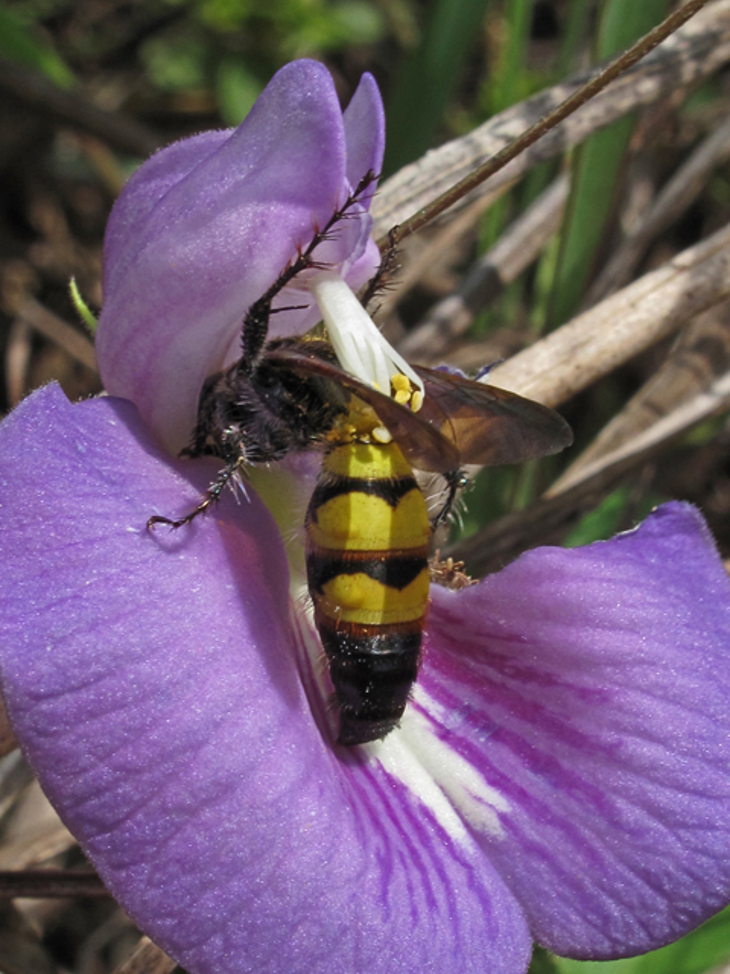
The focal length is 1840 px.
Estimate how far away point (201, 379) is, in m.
0.098
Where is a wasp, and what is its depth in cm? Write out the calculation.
Position in the image: (362, 486)
Edge pixels: (312, 239), (399, 719)
Apparent size = √((399 - 312)² + (719 - 239)²) = 488 px
Actual size ≈ 2.4 cm
Depth = focal length · actual size / apparent size = 1840 · 2.4 / 488 = 9.0 cm
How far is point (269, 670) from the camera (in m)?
0.090
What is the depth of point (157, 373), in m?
0.096
